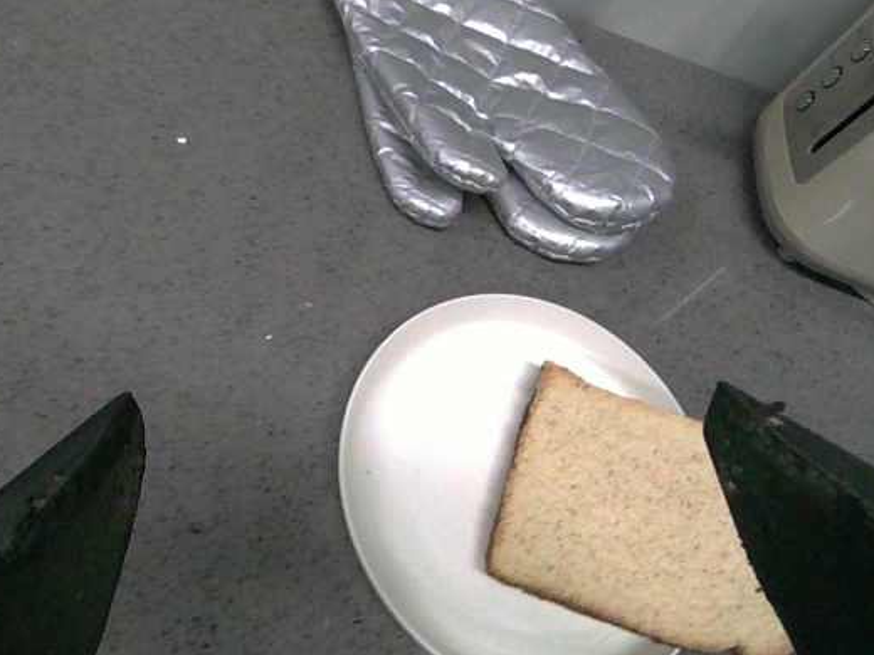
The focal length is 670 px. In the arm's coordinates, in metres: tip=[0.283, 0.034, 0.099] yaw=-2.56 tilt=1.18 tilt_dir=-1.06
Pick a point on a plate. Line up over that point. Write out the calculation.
Plate: pixel (421, 434)
Spot straight below the gripper: (266, 649)
Error right in the image: about 0.065 m
Error up in the image: about 0.096 m
Image right, in the arm's axes = (cos(yaw), sin(yaw)) = (cos(-2.56), sin(-2.56)) = (-0.836, -0.549)
Image up, in the arm's axes = (-sin(yaw), cos(yaw)) = (0.549, -0.836)
Move = error right * image right + error up * image up = 0.065 * (-0.836, -0.549) + 0.096 * (0.549, -0.836) = (-0.002, -0.116) m
Goal = tip + move = (0.283, 0.034) + (-0.002, -0.116) = (0.281, -0.082) m
Length of the move = sqrt((-0.002)^2 + (-0.116)^2) = 0.116 m
Lined up already (within 0.02 m)? 0.116 >= 0.02, so no
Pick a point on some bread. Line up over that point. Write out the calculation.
Bread: pixel (631, 523)
Spot straight below the gripper: (266, 649)
Error right in the image: about 0.160 m
Error up in the image: about 0.055 m
Image right, in the arm's axes = (cos(yaw), sin(yaw)) = (cos(-2.56), sin(-2.56)) = (-0.836, -0.549)
Image up, in the arm's axes = (-sin(yaw), cos(yaw)) = (0.549, -0.836)
Move = error right * image right + error up * image up = 0.160 * (-0.836, -0.549) + 0.055 * (0.549, -0.836) = (-0.104, -0.134) m
Goal = tip + move = (0.283, 0.034) + (-0.104, -0.134) = (0.179, -0.100) m
Length of the move = sqrt((-0.104)^2 + (-0.134)^2) = 0.170 m
Lined up already (within 0.02 m)? 0.170 >= 0.02, so no
